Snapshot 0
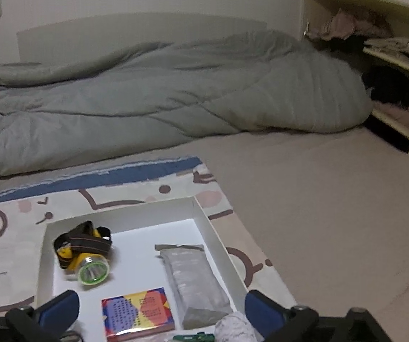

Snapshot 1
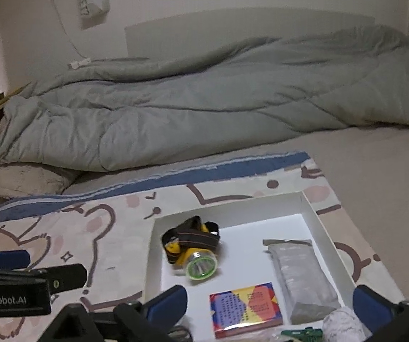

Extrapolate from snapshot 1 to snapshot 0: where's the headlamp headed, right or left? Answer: left
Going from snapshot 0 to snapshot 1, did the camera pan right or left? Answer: left
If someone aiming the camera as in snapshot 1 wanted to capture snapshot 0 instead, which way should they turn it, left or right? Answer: right
